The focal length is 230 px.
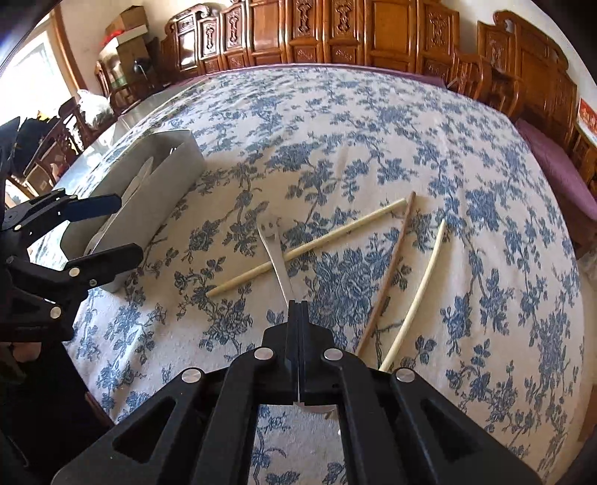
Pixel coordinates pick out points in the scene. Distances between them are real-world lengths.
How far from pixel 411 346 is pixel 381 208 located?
12.4cm

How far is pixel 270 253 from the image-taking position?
187 mm

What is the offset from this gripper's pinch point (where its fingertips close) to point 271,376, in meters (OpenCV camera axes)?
(-0.011, 0.011, -0.050)

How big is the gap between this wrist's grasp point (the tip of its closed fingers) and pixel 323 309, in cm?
3.4

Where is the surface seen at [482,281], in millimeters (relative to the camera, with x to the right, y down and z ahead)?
(158, 26, 149)

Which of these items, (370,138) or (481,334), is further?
(370,138)

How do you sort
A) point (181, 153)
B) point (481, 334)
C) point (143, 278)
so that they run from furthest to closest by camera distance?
point (181, 153), point (143, 278), point (481, 334)

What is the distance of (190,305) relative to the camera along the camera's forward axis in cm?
17.1

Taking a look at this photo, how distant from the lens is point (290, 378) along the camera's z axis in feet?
0.257

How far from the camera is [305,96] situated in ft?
1.198

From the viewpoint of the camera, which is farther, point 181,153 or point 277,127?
point 277,127

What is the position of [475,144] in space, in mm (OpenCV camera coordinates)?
(282, -169, 252)

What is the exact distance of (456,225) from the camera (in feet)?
0.587

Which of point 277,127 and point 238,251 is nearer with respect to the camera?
point 238,251

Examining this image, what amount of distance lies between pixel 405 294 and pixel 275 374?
118 mm

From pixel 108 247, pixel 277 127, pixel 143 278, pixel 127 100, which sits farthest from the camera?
pixel 127 100

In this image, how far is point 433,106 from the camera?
1.070ft

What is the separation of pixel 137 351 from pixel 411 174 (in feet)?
1.061

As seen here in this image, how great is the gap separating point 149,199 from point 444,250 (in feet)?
0.937

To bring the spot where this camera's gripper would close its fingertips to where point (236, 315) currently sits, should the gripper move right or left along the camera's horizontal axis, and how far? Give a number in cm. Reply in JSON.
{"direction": "left", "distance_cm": 4.6}

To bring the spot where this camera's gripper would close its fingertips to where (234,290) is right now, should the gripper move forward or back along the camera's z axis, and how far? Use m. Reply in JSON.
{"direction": "forward", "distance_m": 0.045}

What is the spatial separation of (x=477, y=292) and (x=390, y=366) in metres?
0.098

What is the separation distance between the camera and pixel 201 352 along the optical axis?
14.9 cm

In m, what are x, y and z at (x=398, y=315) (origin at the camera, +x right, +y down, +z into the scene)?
(0.072, 0.045, 0.148)

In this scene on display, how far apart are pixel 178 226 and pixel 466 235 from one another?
0.289 m

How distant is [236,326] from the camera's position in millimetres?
158

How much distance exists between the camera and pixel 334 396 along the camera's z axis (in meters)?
0.071
